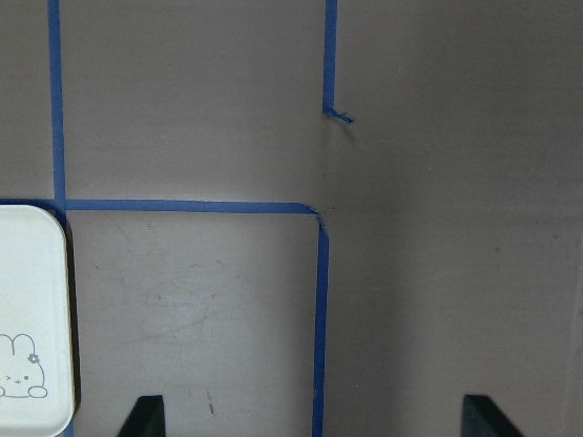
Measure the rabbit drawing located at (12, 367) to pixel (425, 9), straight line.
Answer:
49.8 cm
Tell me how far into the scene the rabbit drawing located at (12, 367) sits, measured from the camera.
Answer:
45.2 cm
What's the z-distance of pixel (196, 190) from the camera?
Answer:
43.9 cm
